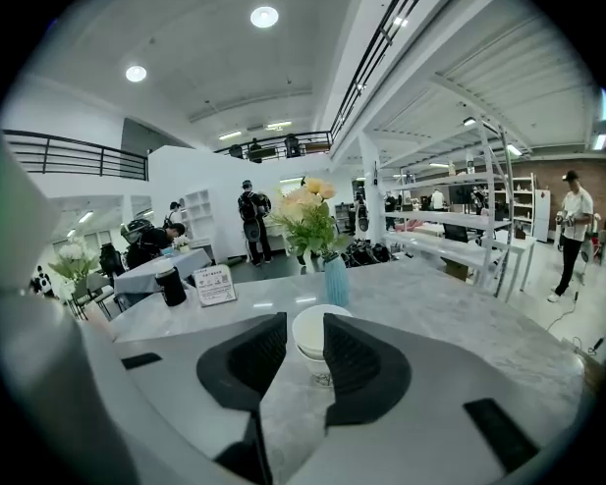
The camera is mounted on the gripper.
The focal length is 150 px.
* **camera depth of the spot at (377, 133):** 97in
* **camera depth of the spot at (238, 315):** 14in
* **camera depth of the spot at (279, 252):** 136in
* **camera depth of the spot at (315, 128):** 183in
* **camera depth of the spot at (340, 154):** 150in
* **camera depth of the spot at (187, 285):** 20in
